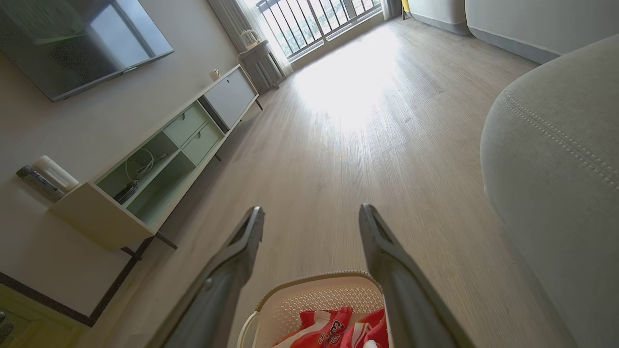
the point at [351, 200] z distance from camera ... 0.876m
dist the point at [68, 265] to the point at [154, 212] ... 0.444m
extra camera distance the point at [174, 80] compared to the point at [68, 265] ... 0.988m
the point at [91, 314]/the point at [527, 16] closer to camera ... the point at [527, 16]
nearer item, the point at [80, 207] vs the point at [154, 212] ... the point at [80, 207]
